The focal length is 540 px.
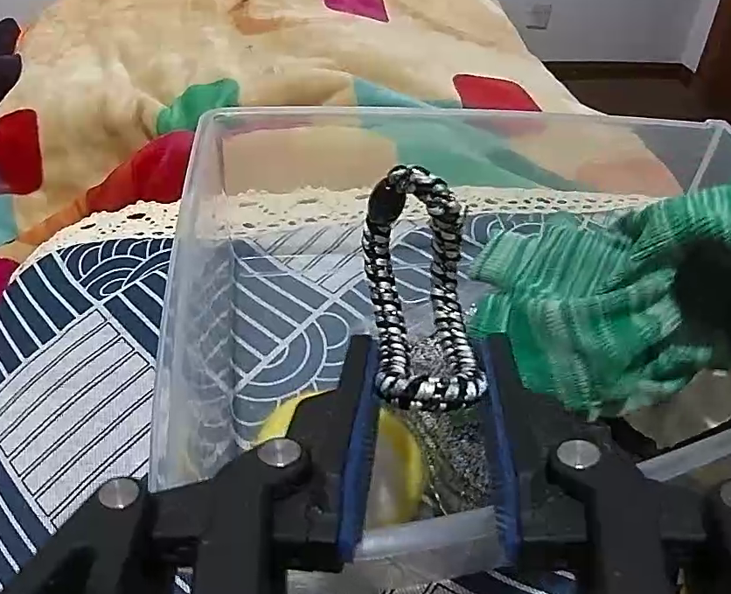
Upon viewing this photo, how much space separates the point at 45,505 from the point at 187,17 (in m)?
0.564

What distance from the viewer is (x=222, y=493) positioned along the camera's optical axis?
0.251ft

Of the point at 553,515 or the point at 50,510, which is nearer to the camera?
the point at 553,515

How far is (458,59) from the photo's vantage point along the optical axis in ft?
1.841

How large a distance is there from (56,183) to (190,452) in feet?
1.528

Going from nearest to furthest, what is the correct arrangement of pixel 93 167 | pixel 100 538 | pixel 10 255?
pixel 100 538 < pixel 10 255 < pixel 93 167

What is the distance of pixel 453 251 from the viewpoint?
0.125 meters

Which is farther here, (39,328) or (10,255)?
(10,255)

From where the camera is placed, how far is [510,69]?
1.893ft

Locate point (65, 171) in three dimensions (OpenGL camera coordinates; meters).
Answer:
(-0.304, 0.112, -0.467)

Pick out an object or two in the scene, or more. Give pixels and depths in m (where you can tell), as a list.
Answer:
- glove [593, 298]: 0.129 m
- clear plastic box [191, 263]
- navy patterned cover [67, 351]: 0.195 m
- black-and-white braided band [425, 282]

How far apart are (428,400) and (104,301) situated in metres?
0.168

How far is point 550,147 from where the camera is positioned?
0.229m

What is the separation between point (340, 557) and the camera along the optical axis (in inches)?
2.89

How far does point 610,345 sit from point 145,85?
0.534 metres

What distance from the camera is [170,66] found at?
1.678 feet

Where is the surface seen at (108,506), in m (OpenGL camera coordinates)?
(-0.040, -0.033, -0.072)

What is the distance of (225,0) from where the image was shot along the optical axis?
56.2cm
